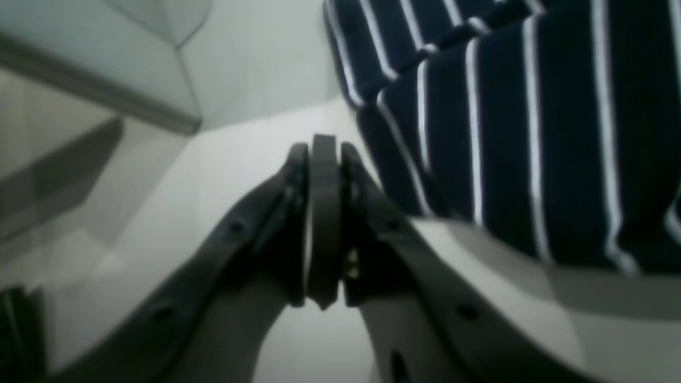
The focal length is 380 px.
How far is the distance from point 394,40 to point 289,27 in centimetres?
9.9

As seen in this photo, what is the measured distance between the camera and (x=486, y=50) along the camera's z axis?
21.5 cm

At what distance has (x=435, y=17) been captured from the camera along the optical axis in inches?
9.72

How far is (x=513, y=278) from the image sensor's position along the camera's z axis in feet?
0.671

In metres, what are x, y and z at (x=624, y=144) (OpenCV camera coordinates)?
(0.128, -0.021, 0.179)

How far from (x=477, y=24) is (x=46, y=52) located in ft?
0.863

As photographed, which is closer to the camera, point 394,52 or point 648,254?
point 648,254

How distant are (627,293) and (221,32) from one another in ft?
1.147

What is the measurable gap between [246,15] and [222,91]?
0.072 m

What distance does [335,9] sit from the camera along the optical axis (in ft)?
0.920

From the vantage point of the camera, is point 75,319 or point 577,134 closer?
point 577,134

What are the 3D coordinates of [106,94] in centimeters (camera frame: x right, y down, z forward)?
(-16.9, -7.0, 26.6)

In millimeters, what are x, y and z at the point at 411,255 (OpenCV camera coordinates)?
(14, 12, 75)

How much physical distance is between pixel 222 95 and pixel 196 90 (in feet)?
0.110

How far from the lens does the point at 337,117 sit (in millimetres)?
271

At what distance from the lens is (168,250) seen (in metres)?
0.334

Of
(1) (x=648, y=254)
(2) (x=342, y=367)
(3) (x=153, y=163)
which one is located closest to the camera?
(1) (x=648, y=254)

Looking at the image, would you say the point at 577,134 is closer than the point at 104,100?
Yes

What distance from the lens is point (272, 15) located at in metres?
0.320

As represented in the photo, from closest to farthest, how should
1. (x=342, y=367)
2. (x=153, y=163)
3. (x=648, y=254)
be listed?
1. (x=648, y=254)
2. (x=342, y=367)
3. (x=153, y=163)

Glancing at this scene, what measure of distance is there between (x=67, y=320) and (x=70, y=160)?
0.174 m

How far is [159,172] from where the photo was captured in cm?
35.3

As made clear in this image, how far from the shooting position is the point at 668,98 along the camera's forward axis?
174 mm
